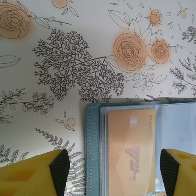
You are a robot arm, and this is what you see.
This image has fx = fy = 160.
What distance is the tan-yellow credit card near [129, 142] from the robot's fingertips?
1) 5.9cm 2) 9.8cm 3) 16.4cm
1
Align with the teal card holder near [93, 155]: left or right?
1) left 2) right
1
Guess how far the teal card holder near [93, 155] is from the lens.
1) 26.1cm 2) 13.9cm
2
